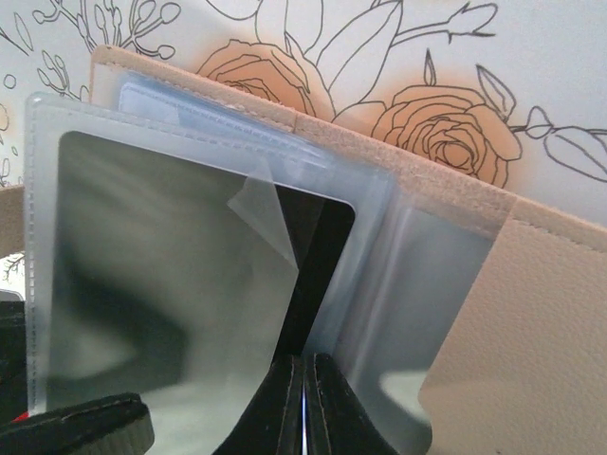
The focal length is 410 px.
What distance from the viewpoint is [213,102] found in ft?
0.292

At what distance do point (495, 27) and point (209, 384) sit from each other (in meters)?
0.094

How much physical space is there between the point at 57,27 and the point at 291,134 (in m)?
0.081

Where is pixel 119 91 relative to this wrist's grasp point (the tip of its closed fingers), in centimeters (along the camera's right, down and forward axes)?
(-4.7, -6.8, 0.5)

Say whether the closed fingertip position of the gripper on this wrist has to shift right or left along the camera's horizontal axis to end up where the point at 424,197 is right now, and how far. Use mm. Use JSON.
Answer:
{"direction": "right", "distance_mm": 20}

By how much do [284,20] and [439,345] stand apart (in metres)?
0.070

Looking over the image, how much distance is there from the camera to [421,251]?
0.243 feet

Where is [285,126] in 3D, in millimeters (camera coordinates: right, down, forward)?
(-4, -20, 81)

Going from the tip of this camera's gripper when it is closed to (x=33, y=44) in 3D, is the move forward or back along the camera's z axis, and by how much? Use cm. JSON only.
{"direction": "forward", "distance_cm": 2.1}

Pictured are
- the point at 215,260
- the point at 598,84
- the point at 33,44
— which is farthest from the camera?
the point at 33,44

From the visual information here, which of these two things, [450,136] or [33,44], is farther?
[33,44]

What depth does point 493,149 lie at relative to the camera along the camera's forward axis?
0.231 ft

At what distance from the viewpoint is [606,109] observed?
6.2cm

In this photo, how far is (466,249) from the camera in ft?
0.232

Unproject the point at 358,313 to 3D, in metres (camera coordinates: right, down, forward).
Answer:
(0.011, 0.017, 0.082)

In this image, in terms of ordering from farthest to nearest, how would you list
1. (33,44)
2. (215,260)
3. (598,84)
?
1. (33,44)
2. (215,260)
3. (598,84)

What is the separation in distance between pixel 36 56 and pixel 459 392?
0.456 ft

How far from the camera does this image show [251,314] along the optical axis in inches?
3.48

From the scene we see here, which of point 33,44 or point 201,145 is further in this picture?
point 33,44

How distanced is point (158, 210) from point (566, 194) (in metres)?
0.074

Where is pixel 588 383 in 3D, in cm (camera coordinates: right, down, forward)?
(4.4, 2.4, 6.2)

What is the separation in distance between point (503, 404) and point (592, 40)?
0.060m

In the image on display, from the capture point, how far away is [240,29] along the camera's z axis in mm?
86

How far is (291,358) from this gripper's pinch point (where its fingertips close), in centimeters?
1.0

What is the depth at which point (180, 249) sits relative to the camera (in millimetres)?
85

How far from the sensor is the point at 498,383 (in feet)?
0.224
